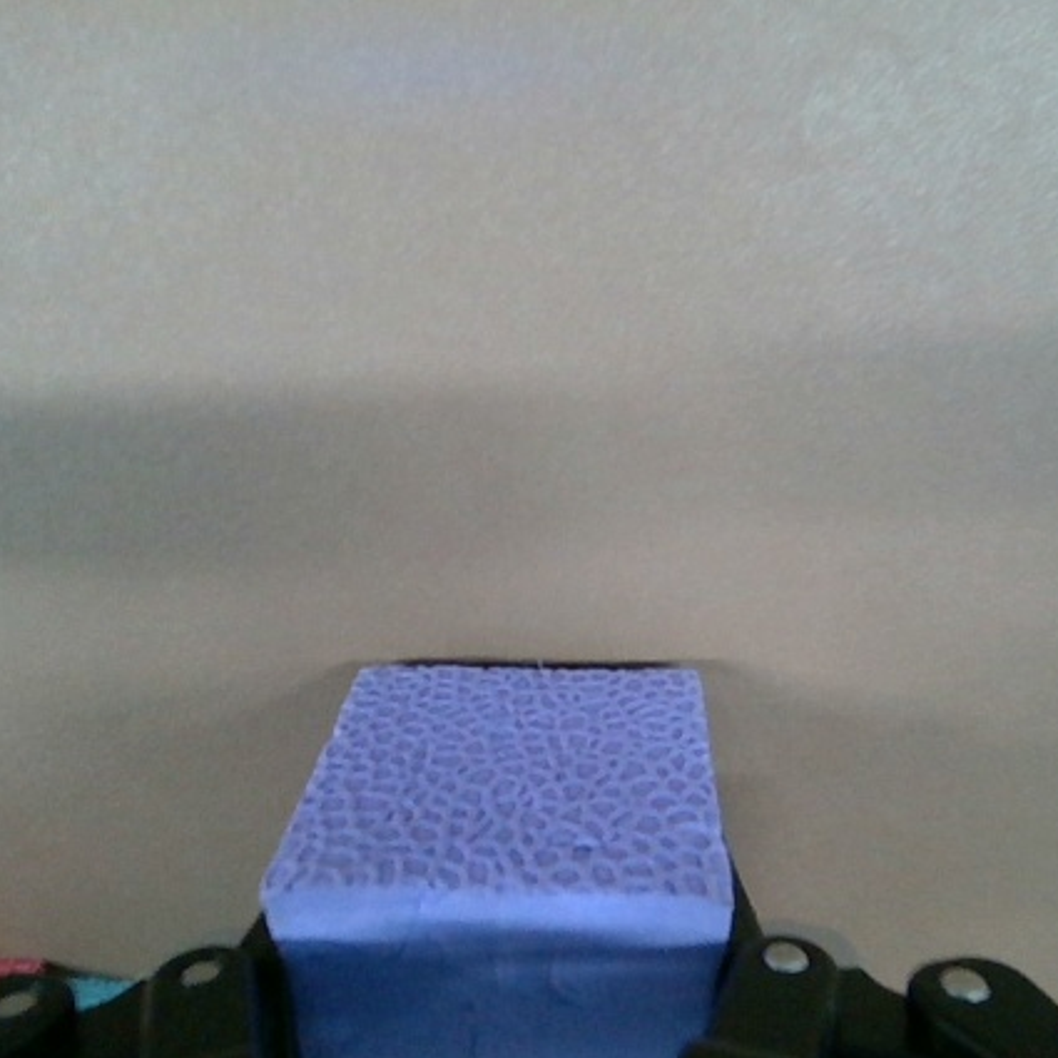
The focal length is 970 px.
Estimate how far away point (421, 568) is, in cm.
17.1
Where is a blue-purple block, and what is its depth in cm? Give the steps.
Location: (496, 884)
Edges: (265, 886), (730, 886)
Size in pixels = 730 - 265 = 465 px
True size ≈ 5.8 cm
Distance = focal length · true size / size in pixels = 970 · 5.8 / 465 = 12.1 cm
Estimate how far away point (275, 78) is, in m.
0.153
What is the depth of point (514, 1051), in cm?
12.4
